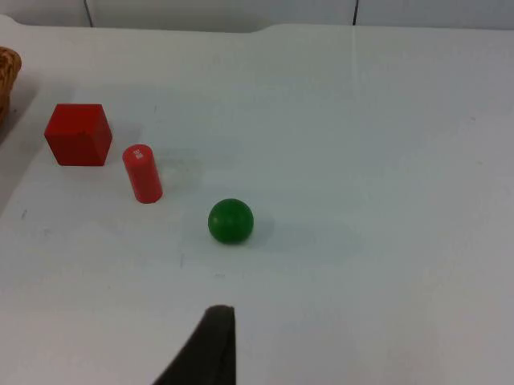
- In the horizontal range covered by the red cylinder @ column 138, row 156 and the ball, is the red cylinder @ column 138, row 156 at the left or right end?
[A] right
[B] left
- [B] left
- In a swap of the ball and the red cylinder @ column 138, row 156, is the red cylinder @ column 138, row 156's trip across the image toward the right or left?
[A] left
[B] right
- [B] right
- With y measured downward from the top of the image, whose center has the higher y number, the ball or the red cylinder @ column 138, row 156?
[A] the ball
[B] the red cylinder
- [A] the ball
